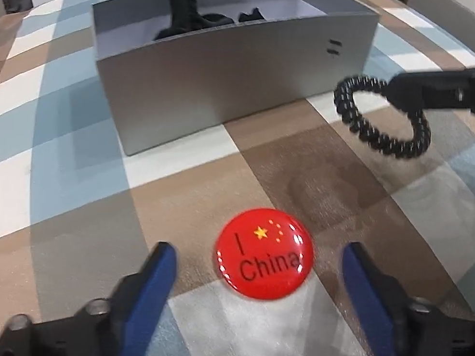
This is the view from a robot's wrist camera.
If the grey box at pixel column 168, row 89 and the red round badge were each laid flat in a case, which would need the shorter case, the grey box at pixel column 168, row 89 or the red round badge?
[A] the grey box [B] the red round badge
[B] the red round badge

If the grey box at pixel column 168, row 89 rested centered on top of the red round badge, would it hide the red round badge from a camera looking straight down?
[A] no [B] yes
[B] yes

